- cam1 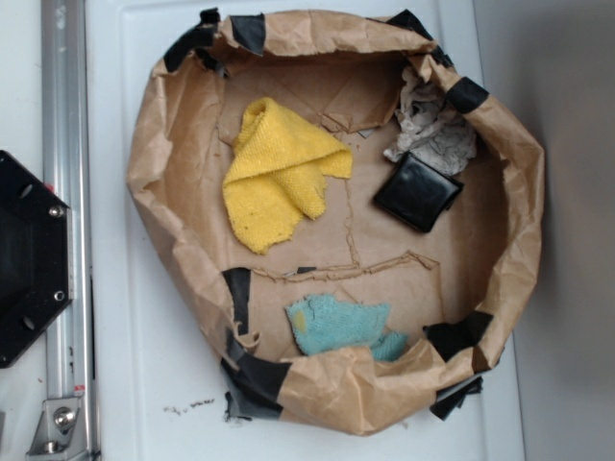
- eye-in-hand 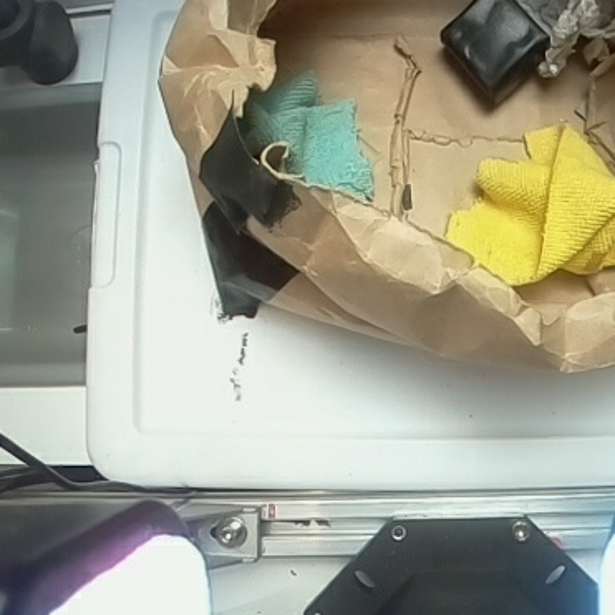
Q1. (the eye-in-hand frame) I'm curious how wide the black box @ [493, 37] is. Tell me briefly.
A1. 4.6cm wide.

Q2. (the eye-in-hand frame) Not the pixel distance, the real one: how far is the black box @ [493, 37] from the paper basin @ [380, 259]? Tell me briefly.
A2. I'd say 17.2cm.

